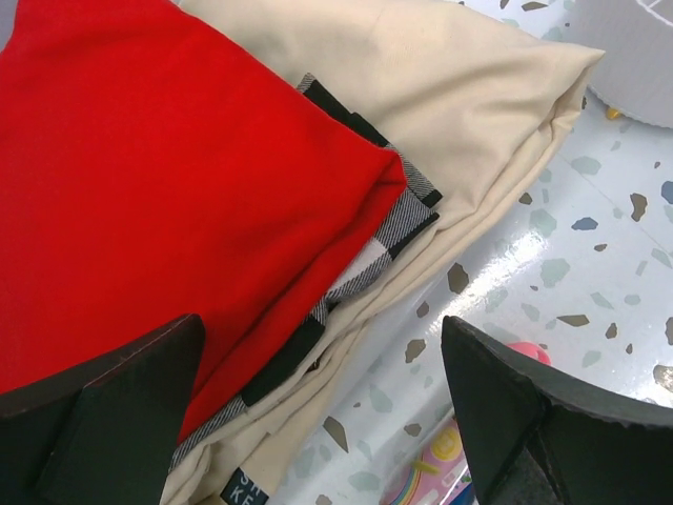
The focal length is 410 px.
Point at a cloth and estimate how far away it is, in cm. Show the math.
Location: (150, 213)
Endpoints: (202, 23), (202, 423)
Apparent size = 423 - 23 = 400 px
True size ≈ 16.3 cm
Depth = focal length * true size / apparent size = 410 * 16.3 / 400 = 16.7 cm
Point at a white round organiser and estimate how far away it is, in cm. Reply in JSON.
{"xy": [632, 79], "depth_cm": 23.7}
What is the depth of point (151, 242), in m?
0.160
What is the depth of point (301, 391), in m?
0.171
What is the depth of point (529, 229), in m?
0.282
